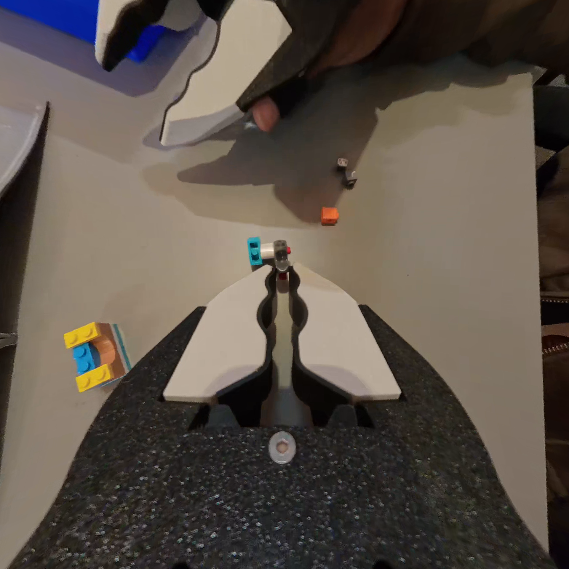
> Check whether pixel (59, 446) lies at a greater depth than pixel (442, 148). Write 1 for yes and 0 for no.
0
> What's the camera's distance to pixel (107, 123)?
approx. 179 mm
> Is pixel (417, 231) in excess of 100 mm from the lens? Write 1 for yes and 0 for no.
1
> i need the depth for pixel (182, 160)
approx. 176 mm
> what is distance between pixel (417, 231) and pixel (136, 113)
approx. 228 mm
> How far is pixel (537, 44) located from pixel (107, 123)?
approx. 349 mm
